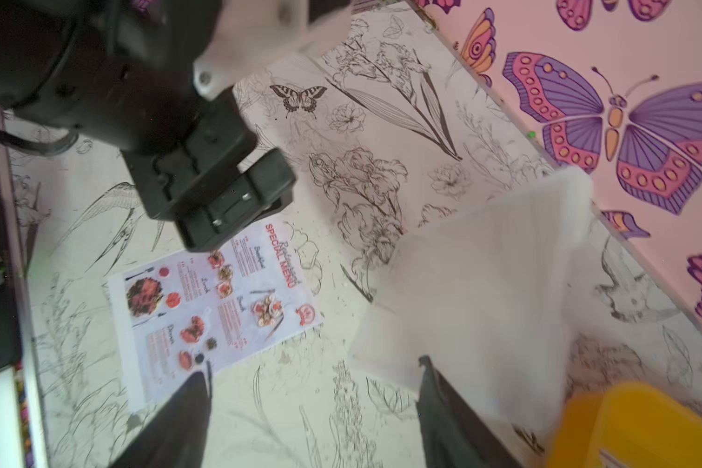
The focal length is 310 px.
<question>can u tell if the Dim Sum Inn menu is left or right of gripper</question>
<answer>left</answer>
<question>What planar nudge makes the fingers point straight at the yellow tray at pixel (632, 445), in cm?</question>
<answer>right: 33.6, down: 26.7</answer>
<question>Robot, how far forward along the gripper's axis is the Dim Sum Inn menu from your fingertips, in cm? Just the number.</question>
<answer>21.2</answer>
<question>how far till the fingertips are even with the yellow tray
Answer in cm. Just the number.</question>
<answer>13.4</answer>
